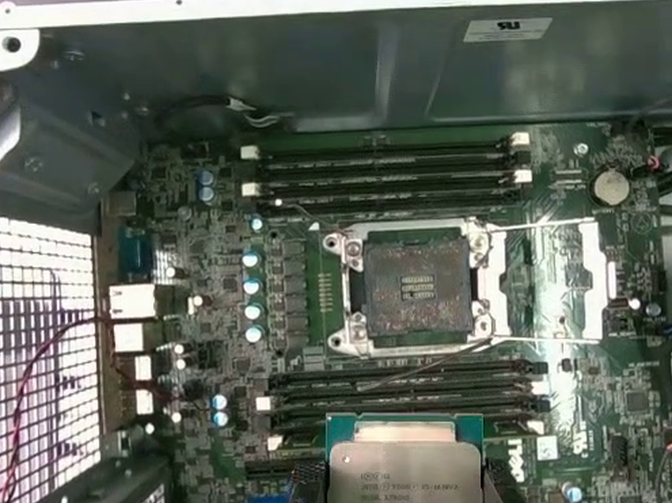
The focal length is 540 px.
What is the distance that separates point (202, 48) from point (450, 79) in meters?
0.110

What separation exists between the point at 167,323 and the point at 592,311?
22.5cm

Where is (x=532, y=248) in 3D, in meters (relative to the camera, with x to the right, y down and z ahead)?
(0.112, -0.002, 0.301)

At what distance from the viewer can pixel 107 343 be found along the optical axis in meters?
0.279

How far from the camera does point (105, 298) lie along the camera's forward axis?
280 millimetres

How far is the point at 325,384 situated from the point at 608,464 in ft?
0.549

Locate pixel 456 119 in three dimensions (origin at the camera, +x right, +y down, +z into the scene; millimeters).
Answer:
(68, -74, 302)

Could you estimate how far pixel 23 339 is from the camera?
0.213 metres

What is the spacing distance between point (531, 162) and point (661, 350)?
0.131m

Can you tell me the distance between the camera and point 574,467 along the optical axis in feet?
0.953

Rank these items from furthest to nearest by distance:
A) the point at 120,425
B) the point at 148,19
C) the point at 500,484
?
the point at 120,425 → the point at 148,19 → the point at 500,484

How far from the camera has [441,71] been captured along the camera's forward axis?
234 mm

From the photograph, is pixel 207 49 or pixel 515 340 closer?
pixel 207 49

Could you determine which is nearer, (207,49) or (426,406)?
(207,49)

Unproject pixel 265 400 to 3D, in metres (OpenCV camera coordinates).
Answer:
(-0.037, 0.079, 0.283)

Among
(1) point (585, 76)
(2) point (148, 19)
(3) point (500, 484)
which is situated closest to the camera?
(3) point (500, 484)

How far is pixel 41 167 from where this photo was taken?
20.6 centimetres

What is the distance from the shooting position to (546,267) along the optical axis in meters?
0.300

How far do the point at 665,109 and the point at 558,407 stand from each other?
0.180 m

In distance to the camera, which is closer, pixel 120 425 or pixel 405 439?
pixel 405 439

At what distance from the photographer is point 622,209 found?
30.0cm

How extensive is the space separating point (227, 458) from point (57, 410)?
0.102 metres

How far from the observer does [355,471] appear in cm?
14.9
